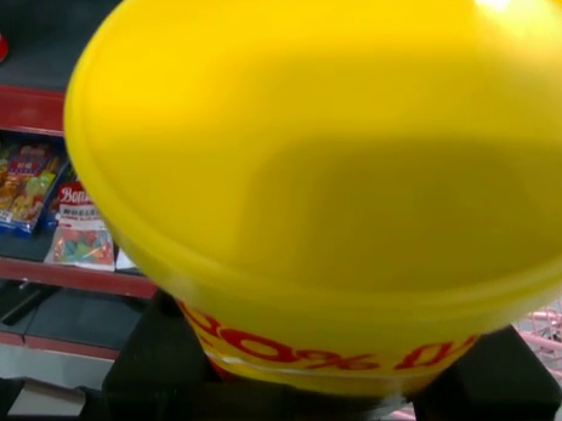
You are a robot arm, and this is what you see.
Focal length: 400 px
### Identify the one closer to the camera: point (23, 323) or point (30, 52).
point (30, 52)

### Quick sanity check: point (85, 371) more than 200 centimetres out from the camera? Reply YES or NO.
NO

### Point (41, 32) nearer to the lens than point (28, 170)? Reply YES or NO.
YES

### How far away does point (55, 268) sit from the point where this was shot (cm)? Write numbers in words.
seventy centimetres

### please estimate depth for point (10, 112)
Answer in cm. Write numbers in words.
thirty-five centimetres

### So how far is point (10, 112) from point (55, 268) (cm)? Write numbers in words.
forty-three centimetres

